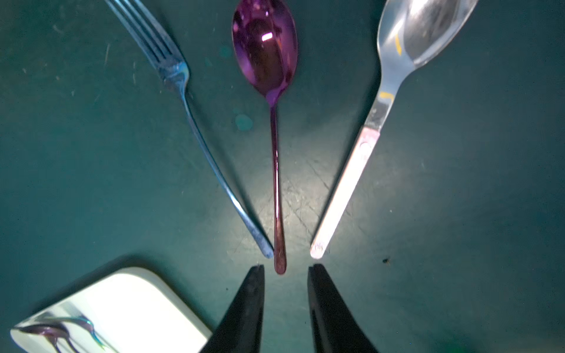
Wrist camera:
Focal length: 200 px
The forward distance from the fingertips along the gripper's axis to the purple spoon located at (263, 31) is 72 mm.
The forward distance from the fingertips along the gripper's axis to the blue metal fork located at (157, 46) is 97 mm.
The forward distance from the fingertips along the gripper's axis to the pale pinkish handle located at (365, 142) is 67 mm.
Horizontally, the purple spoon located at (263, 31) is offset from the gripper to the left.
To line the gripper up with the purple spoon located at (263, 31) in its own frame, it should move 16 mm to the left and 105 mm up.
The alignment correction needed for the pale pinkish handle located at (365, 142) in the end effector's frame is 52 mm to the right and 45 mm up.
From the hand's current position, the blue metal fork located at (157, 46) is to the left.
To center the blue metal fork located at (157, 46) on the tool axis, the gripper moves 92 mm to the left and 100 mm up.
